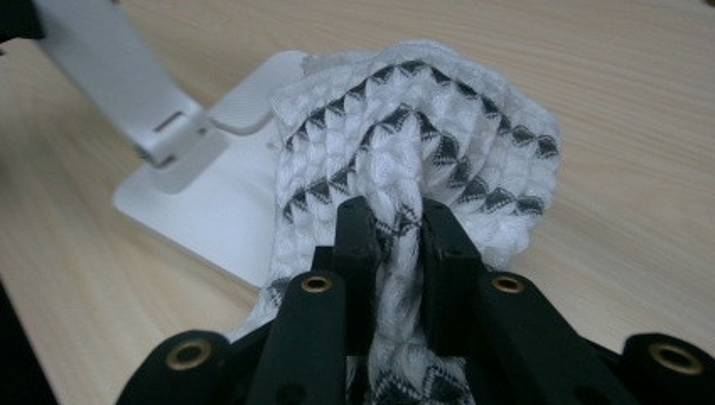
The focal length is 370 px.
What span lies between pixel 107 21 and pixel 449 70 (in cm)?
14.8

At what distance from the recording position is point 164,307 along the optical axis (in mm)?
172

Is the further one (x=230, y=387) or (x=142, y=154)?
(x=142, y=154)

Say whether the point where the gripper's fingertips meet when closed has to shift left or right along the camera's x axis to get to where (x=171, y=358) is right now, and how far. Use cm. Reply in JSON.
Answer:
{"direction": "left", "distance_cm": 3.7}

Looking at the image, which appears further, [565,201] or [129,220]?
[129,220]

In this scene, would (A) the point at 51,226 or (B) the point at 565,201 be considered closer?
(B) the point at 565,201

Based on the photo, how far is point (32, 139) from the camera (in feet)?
0.890

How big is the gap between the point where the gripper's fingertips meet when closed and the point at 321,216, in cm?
2.3

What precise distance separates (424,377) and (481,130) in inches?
3.08

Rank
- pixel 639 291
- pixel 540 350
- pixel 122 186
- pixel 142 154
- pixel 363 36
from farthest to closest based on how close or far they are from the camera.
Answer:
pixel 363 36, pixel 122 186, pixel 142 154, pixel 639 291, pixel 540 350

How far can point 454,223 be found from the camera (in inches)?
3.42

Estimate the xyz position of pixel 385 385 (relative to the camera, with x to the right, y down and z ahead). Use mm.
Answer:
(6, 40, 81)

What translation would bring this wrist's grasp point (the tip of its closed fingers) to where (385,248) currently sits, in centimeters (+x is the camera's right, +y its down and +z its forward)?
(-0.2, 0.3, -2.1)

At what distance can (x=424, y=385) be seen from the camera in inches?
3.21

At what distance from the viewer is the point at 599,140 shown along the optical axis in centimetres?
21.8

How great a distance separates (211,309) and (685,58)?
1.155ft

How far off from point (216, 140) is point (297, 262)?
0.411ft

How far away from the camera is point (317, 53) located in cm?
31.1

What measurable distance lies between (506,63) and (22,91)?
407 millimetres

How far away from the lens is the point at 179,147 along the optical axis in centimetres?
19.0

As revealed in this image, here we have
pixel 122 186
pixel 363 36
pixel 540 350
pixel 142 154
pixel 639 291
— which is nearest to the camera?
pixel 540 350

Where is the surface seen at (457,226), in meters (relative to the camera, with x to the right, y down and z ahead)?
(0.024, 0.005, 0.085)

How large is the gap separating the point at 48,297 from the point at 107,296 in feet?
0.106

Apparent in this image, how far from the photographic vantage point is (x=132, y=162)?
0.799 feet

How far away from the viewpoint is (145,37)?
14.18 inches

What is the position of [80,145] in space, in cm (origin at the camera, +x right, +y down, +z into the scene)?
(-19.8, -4.1, 26.1)

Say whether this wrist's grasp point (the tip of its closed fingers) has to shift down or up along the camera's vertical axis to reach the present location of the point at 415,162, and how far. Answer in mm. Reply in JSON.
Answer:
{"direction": "up", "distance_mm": 19}
